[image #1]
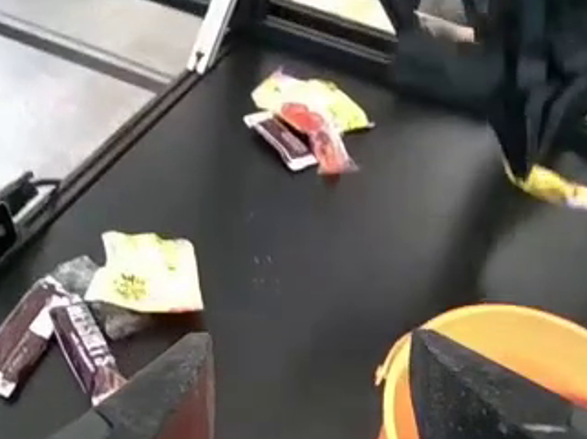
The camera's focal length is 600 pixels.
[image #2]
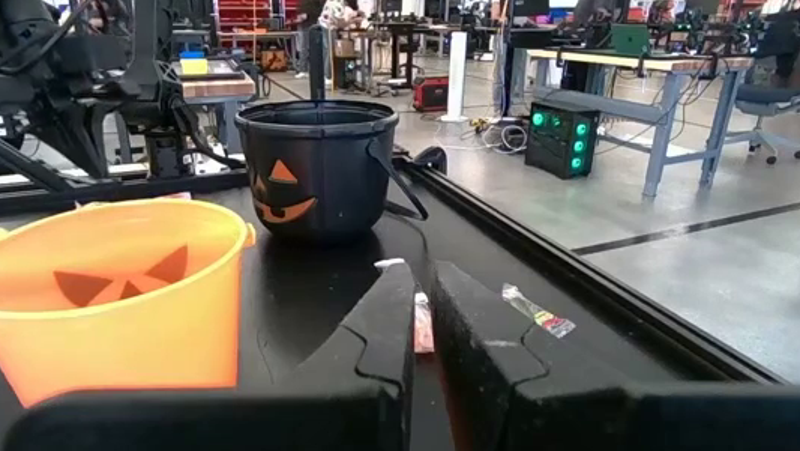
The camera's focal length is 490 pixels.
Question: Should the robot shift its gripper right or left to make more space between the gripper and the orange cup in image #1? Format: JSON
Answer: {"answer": "left"}

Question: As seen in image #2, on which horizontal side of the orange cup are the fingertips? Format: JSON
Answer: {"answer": "right"}

